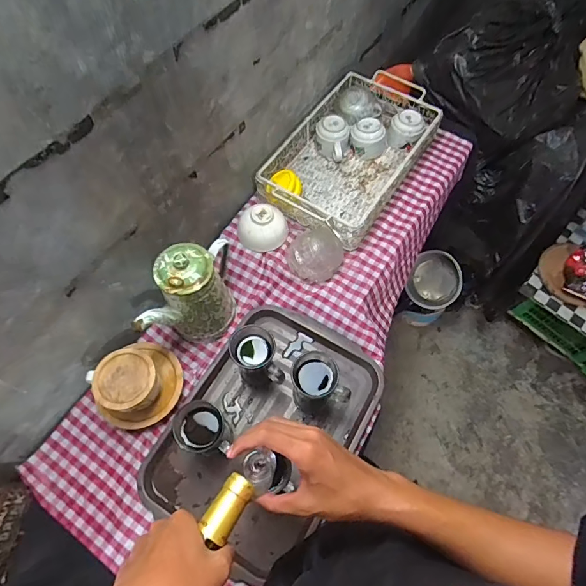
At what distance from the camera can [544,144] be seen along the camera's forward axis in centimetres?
99.7

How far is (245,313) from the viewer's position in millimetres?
812

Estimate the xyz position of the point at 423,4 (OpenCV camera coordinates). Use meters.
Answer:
(0.418, -0.925, 1.265)

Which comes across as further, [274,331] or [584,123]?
[584,123]

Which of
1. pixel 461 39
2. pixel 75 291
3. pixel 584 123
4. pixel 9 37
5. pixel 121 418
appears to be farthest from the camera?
pixel 584 123

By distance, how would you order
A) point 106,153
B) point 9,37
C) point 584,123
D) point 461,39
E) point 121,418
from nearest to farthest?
point 9,37 < point 106,153 < point 121,418 < point 461,39 < point 584,123

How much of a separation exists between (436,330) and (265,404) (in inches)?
42.25

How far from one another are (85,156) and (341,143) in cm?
63.0

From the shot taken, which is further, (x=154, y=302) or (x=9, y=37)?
(x=154, y=302)

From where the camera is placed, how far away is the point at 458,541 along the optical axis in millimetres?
354

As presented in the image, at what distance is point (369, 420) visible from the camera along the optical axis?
72.7 cm

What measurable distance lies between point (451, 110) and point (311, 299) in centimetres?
62.2

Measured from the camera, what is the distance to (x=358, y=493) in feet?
1.205

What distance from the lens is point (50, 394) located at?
0.679 m

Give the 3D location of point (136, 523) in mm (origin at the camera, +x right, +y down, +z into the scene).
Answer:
(-258, 381, 653)

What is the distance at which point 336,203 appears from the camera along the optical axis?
0.906 metres

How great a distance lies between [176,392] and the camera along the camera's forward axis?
2.394 feet

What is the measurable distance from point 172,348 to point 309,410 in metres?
0.296

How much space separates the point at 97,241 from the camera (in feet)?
1.934

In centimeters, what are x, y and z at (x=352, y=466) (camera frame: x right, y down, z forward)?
(5.6, 16.6, 37.6)

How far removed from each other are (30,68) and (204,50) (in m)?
0.261

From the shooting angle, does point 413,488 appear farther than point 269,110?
No

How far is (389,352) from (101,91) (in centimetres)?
131.6
